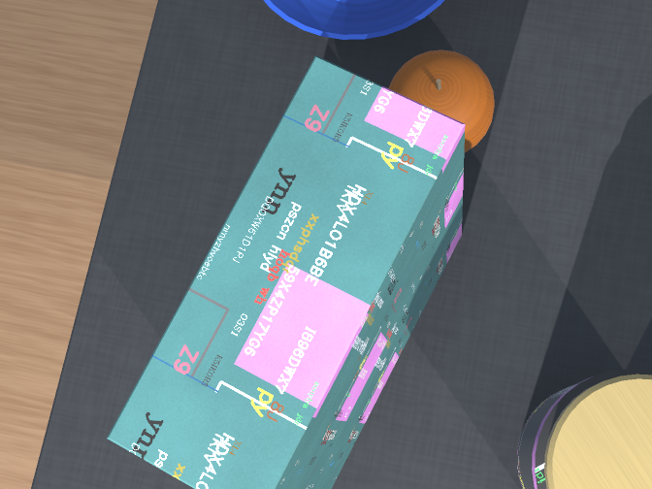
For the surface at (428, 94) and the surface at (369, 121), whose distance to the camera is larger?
The surface at (428, 94)
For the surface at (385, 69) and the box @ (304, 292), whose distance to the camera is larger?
The surface at (385, 69)
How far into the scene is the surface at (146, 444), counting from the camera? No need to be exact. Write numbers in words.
Three hundred forty-nine millimetres
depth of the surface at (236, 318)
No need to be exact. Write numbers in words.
Three hundred fifty-four millimetres
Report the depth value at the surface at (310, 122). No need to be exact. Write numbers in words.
Three hundred sixty-four millimetres
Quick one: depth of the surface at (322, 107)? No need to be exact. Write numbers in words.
Three hundred sixty-five millimetres
